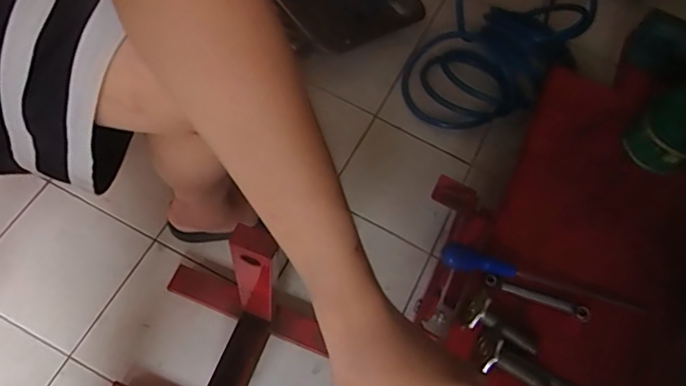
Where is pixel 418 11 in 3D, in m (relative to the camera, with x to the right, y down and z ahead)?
(0.150, -0.360, 1.015)

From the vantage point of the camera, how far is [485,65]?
3.181ft

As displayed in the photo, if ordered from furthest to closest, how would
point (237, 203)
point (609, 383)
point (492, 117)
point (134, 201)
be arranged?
1. point (492, 117)
2. point (134, 201)
3. point (237, 203)
4. point (609, 383)

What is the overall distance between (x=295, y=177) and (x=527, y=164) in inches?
22.99

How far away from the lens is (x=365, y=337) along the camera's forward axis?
26.3cm

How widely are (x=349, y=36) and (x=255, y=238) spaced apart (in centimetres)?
59.4

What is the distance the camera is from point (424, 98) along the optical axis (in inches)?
36.75

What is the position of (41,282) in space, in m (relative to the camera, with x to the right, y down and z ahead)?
(-0.445, 0.132, 0.754)

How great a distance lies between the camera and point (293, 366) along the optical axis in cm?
74.8

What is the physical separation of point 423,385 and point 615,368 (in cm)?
46.0

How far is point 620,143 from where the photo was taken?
726mm

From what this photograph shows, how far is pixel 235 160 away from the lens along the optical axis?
0.289 meters

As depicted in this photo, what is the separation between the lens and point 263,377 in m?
0.737

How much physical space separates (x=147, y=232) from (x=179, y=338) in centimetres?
17.6

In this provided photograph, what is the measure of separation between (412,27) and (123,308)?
699 mm

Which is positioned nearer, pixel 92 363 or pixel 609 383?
pixel 609 383

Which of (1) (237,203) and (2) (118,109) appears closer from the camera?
(2) (118,109)

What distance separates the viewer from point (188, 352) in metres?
0.732

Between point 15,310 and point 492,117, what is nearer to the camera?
point 15,310

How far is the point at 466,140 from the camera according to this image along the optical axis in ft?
3.007

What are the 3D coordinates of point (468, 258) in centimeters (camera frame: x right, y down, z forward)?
(15.5, 8.0, 62.7)

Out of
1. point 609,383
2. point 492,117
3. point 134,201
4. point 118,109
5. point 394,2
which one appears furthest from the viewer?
point 394,2

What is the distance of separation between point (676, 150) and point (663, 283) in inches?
7.04
